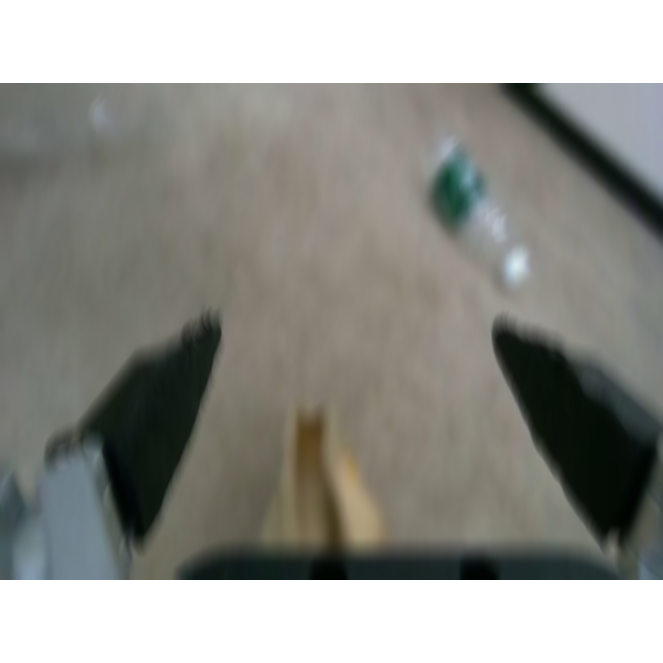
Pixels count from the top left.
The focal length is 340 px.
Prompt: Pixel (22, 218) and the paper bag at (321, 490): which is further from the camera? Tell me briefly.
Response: Pixel (22, 218) is more distant.

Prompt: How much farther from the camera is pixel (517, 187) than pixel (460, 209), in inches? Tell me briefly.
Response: Estimated 6.5 inches.

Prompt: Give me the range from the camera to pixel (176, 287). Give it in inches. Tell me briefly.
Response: I'd say 11.4 inches.

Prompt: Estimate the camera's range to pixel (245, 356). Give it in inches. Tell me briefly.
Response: Looks like 11.2 inches.

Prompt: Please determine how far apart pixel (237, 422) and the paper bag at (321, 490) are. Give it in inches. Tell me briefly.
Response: 3.5 inches

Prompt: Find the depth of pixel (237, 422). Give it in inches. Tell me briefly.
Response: Pixel (237, 422) sits about 10.1 inches away.

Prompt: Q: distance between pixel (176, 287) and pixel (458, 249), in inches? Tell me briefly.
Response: About 14.3 inches apart.

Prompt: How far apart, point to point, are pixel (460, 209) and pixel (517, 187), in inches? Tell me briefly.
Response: It comes to 9.9 inches.

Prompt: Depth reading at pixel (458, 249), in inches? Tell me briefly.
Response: Looks like 18.4 inches.

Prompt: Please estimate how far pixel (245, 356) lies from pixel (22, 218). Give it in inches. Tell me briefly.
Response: It's about 7.7 inches.

